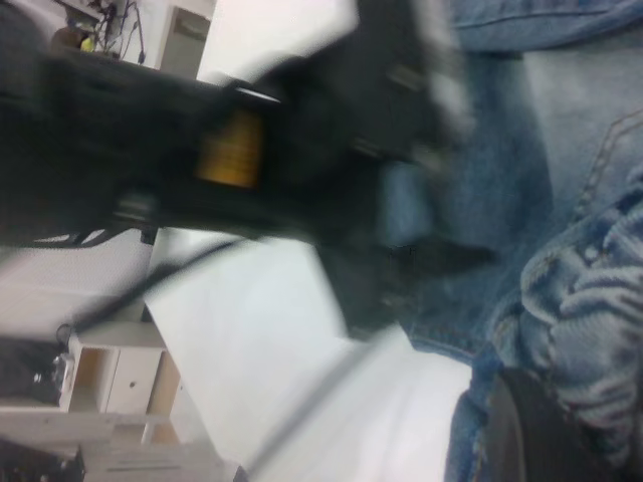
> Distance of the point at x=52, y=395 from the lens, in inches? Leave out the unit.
129
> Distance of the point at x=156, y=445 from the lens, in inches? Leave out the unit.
60
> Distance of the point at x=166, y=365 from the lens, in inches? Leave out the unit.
130
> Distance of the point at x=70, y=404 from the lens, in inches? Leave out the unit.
129
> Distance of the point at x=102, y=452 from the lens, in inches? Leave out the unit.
56
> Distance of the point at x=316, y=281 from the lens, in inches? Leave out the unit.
20
